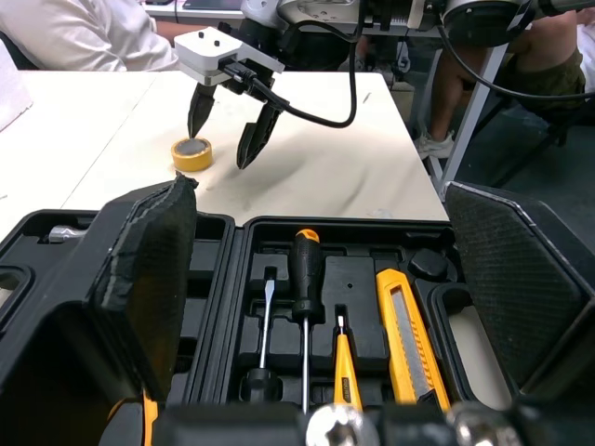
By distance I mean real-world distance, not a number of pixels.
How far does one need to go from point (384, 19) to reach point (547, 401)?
13.15 inches

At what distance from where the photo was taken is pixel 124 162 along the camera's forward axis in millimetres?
435

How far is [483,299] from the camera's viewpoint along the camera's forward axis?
8.1 cm

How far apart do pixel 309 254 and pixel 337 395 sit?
0.100 meters

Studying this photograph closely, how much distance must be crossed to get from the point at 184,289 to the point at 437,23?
0.340m

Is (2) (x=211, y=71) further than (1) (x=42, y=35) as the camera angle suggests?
No

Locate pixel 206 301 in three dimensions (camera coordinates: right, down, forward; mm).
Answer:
(-60, 53, 244)

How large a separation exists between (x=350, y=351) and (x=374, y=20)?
28.2 centimetres

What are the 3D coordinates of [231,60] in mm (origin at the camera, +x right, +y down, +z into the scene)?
(-54, -132, 300)

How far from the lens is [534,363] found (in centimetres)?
6.5

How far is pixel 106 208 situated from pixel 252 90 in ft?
0.884

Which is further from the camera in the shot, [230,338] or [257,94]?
[257,94]

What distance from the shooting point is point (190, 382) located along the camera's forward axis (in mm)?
201

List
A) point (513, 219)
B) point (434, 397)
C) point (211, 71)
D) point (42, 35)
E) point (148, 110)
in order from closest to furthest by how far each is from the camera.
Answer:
1. point (513, 219)
2. point (434, 397)
3. point (211, 71)
4. point (148, 110)
5. point (42, 35)

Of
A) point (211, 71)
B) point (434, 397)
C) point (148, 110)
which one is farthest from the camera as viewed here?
point (148, 110)

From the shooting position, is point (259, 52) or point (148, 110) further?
point (148, 110)

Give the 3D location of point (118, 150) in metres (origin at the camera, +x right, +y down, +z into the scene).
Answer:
(-0.225, -0.090, 0.458)

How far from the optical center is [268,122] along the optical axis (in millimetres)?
368

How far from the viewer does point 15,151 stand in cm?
45.4

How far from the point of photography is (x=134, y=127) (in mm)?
507

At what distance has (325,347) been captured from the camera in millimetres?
228

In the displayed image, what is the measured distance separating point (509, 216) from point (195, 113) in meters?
0.373

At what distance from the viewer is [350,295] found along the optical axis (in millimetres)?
258
